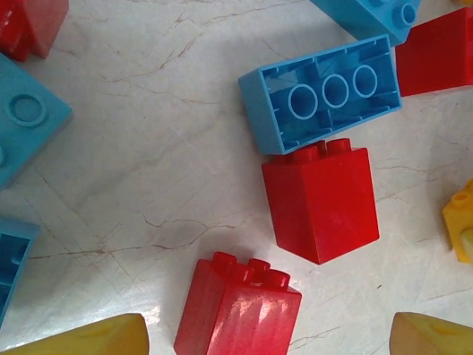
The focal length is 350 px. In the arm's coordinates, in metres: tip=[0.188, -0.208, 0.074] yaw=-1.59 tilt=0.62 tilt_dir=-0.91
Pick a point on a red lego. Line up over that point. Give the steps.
Red lego: pixel (239, 328)
Going straight down, the gripper lands at: (228, 300)
Gap right in the picture ≈ 0.004 m
Gap up in the picture ≈ -0.010 m
Picture right, in the arm's axes = (cos(yaw), sin(yaw)) = (cos(-1.59), sin(-1.59)) = (-0.019, -1.000)
Picture up, in the arm's axes = (-sin(yaw), cos(yaw)) = (1.000, -0.019)
Move = gap right × picture right + gap up × picture up = 0.004 × (-0.019, -1.000) + (-0.010) × (1.000, -0.019) = (-0.010, -0.004) m
Target = tip + move = (0.188, -0.208) + (-0.010, -0.004) = (0.178, -0.212) m
Length of the move = √((-0.010)² + (-0.004)²) = 0.011 m
Lined up to begin with (within 0.02 m)? 0.011 < 0.02, so yes
